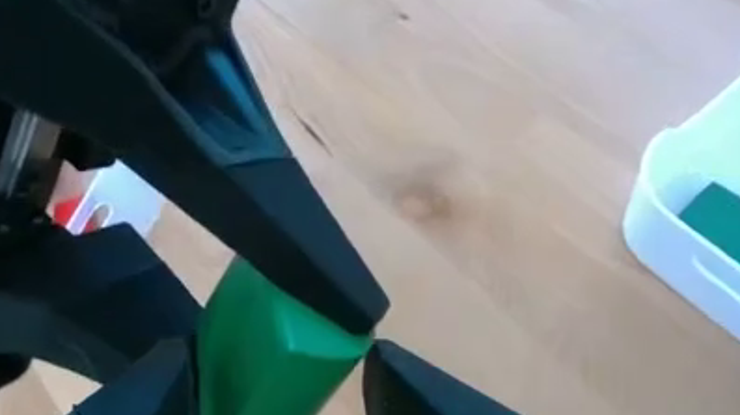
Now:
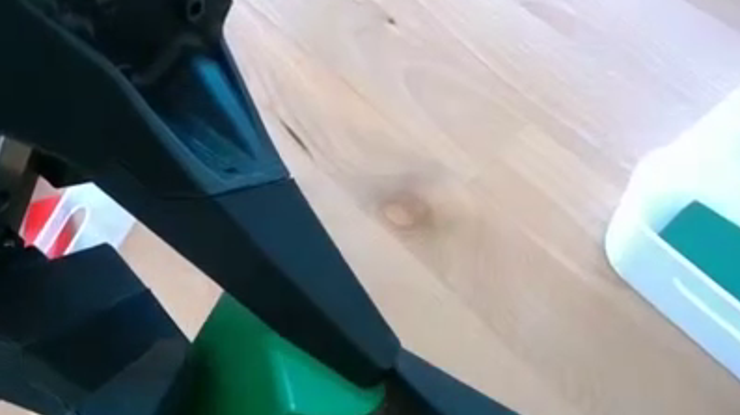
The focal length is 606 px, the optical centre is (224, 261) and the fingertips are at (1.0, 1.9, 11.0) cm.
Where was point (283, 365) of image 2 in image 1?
[283, 313]
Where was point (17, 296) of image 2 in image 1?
[47, 268]
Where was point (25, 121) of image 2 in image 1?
[59, 103]
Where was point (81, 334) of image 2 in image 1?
[102, 294]
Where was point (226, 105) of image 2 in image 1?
[234, 90]
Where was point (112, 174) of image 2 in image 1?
[134, 149]
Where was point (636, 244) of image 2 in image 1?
[655, 227]
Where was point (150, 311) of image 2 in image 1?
[167, 283]
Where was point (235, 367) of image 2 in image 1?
[242, 319]
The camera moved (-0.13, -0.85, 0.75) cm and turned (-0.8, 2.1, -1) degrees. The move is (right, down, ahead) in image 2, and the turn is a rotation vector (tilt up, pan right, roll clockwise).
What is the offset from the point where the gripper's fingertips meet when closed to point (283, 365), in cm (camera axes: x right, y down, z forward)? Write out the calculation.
Match in image 1: (283, 313)
Lens distortion: small
Without the rotation = (283, 313) rotated by (0.8, -2.1, 1) degrees = (260, 305)
Shift in y = 305 - 365 = -60 px
Pixels from centre = 305 - 261 = 44 px
Depth = (focal length · move down - pixels from centre · move ahead) / shift = (606 · (-0.85) - 44 · 0.75) / (-60) = (-515.1 - 33) / (-60) = -548.1 / (-60) = 9.1 cm
Right of the camera = (x - centre x) · depth / focal length = (283 - 224) · 9.1 / 606 = 0.9 cm
Down from the camera = (y - centre y) · depth / focal length = (365 - 261) · 9.1 / 606 = 1.6 cm
From the fingertips = (right, down, depth) - fingertips = (0.9, 1.6, 9.1) - (1.0, 1.9, 11.0) = (-0.1, -0.3, -1.9) cm
Is that point where the fingertips would close? yes
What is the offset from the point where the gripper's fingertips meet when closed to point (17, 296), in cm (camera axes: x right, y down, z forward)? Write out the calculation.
Match in image 1: (47, 268)
Lens distortion: small
Without the rotation = (47, 268) rotated by (0.8, -2.1, 1) degrees = (23, 256)
Shift in y = 256 - 296 = -40 px
Pixels from centre = 256 - 261 = -5 px
Depth = (focal length · move down - pixels from centre · move ahead) / shift = (606 · (-0.85) - (-5) · 0.75) / (-40) = (-515.1 - (-3.75)) / (-40) = -511.35 / (-40) = 12.8 cm
Right of the camera = (x - centre x) · depth / focal length = (17 - 224) · 12.8 / 606 = -4.4 cm
Down from the camera = (y - centre y) · depth / focal length = (296 - 261) · 12.8 / 606 = 0.7 cm
From the fingertips = (right, down, depth) - fingertips = (-4.4, 0.7, 12.8) - (1.0, 1.9, 11.0) = (-5.4, -1.2, 1.8) cm
Is that point where the fingertips would close? no
